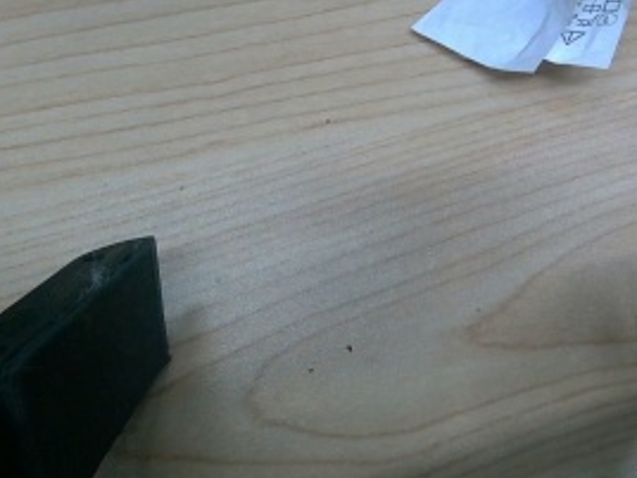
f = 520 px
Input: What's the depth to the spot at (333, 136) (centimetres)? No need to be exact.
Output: 12 centimetres.
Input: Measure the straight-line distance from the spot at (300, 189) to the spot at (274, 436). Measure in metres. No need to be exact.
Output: 0.05 metres.
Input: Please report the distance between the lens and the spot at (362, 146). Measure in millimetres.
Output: 118 millimetres.
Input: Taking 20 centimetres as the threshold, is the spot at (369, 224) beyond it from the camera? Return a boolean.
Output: False
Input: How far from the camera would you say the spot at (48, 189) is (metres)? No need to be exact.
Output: 0.12 metres.
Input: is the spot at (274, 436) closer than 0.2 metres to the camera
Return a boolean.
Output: True
